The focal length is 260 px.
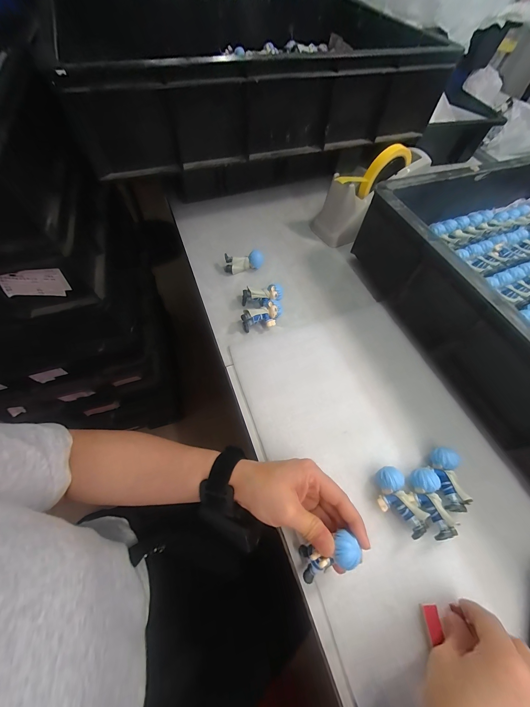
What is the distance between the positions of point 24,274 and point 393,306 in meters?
0.551

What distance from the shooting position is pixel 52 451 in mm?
257

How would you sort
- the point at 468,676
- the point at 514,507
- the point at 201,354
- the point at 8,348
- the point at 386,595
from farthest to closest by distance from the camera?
the point at 201,354
the point at 8,348
the point at 514,507
the point at 386,595
the point at 468,676

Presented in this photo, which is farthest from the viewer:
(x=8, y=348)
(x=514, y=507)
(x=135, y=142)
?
(x=8, y=348)

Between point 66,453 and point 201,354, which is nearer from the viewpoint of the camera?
point 66,453

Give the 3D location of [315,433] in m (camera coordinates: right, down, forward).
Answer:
(0.060, 0.096, 0.317)

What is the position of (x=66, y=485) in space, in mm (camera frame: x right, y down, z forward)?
(-197, 130, 262)

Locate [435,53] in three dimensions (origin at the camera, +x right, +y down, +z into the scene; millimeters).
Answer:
(256, -449, 396)

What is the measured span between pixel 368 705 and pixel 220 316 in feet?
1.367

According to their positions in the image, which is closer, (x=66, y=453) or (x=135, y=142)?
(x=66, y=453)

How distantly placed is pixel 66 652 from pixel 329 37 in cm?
102.9

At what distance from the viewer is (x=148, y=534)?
1.188ft

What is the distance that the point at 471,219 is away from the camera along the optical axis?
469 mm

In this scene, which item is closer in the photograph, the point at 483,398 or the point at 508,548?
the point at 508,548

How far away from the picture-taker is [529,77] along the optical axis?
1.517m

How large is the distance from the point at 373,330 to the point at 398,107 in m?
0.398

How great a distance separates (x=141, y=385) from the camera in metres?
0.775

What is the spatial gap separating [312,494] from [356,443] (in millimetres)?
99

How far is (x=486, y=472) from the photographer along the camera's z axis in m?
0.307

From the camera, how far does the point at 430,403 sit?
0.342 metres

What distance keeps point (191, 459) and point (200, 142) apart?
0.457 metres

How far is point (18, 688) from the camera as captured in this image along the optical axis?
5.88 inches

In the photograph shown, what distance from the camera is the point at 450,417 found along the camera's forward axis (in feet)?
1.107
